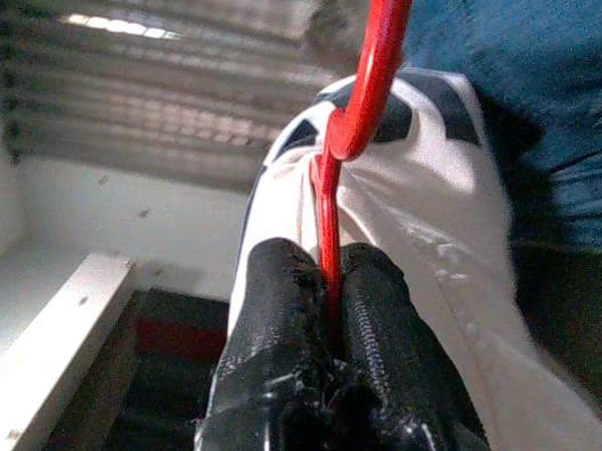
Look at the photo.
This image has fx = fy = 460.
- How far away does point 413,150 sit from the point where this was shot?
- Approximately 17.3 centimetres.
- How far away does point 287,297 sit from the point where this was shot?
- Approximately 7.1 centimetres.
- How far away does point 421,374 sit from the point where this was shot?
- Approximately 6.2 centimetres.
- How far away does point 403,166 sit from the point where this was shot?
- Approximately 16.7 centimetres.
